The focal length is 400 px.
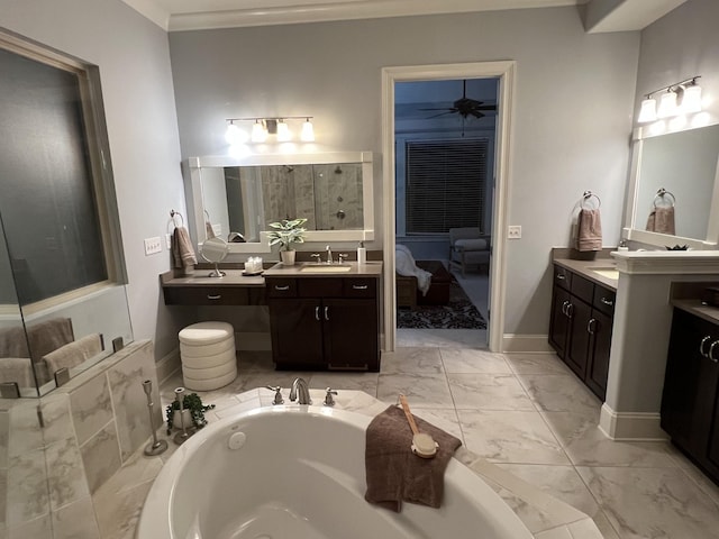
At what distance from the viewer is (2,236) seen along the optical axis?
190cm

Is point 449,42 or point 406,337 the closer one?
point 449,42

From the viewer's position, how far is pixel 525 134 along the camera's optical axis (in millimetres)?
3244

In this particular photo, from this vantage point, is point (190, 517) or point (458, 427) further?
point (458, 427)

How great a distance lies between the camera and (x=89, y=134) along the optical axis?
2.59m

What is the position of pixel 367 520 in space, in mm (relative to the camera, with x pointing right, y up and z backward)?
(37, -1096, -1729)

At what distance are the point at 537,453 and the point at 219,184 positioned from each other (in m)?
3.21

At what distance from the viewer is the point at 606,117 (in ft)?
10.5

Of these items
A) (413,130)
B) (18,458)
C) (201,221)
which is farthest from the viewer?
(413,130)

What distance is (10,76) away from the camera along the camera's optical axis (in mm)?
2121

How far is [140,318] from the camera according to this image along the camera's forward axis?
3.00 meters

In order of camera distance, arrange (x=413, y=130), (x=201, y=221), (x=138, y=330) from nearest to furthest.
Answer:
1. (x=138, y=330)
2. (x=201, y=221)
3. (x=413, y=130)

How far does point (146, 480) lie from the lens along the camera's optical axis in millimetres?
1544

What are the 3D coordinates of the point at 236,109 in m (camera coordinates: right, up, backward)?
(-1.06, 1.38, -3.41)

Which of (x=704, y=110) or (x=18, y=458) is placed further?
(x=704, y=110)

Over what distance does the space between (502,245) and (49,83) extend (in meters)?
3.37

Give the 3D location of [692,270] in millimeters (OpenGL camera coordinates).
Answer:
(1770, -3, -2105)

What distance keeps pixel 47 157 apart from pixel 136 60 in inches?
42.3

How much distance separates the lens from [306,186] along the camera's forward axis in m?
3.56

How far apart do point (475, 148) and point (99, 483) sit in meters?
7.26

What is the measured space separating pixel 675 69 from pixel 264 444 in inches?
139

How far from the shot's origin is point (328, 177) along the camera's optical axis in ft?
11.5

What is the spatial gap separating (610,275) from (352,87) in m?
2.47
